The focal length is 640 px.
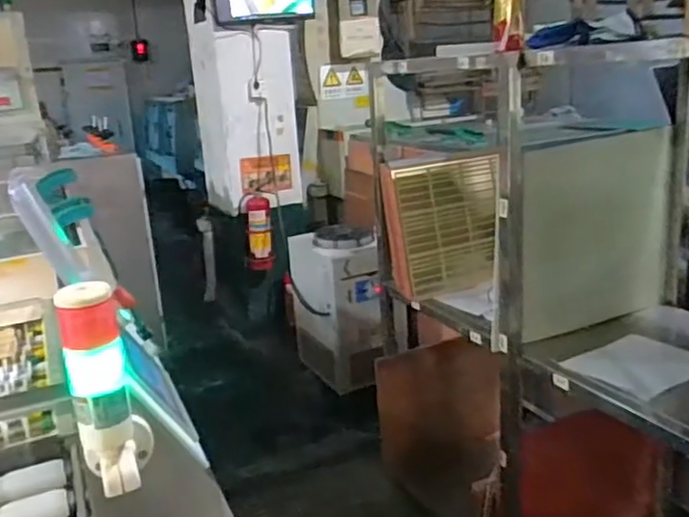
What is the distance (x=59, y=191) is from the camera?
101.47 inches

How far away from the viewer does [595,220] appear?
6.079 ft

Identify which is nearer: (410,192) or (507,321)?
(507,321)

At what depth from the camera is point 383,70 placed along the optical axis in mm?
1888

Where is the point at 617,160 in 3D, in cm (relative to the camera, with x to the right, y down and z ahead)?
(74.3, -26.8, 176.9)

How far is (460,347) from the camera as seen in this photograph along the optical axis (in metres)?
2.21

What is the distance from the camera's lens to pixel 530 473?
6.090ft

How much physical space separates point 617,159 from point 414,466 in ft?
4.35

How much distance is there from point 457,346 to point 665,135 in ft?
3.03

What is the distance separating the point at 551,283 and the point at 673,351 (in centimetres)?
36.5

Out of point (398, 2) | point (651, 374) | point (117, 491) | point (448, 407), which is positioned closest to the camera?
point (117, 491)

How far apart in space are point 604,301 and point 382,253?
2.362ft

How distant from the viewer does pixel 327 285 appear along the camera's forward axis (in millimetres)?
2934

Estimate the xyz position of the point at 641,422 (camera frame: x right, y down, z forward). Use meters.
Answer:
(0.639, 0.354, 1.422)

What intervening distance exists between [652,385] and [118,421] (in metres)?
1.22

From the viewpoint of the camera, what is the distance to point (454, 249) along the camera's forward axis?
2127 millimetres

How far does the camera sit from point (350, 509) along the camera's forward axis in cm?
218.9

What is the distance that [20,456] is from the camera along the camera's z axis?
1023mm

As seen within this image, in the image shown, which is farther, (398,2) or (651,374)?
(398,2)

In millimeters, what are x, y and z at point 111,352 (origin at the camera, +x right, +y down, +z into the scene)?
(-219, 88, 591)

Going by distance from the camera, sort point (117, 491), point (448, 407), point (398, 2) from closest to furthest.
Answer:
1. point (117, 491)
2. point (398, 2)
3. point (448, 407)

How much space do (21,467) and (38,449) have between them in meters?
0.04

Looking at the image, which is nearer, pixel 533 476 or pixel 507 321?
pixel 507 321
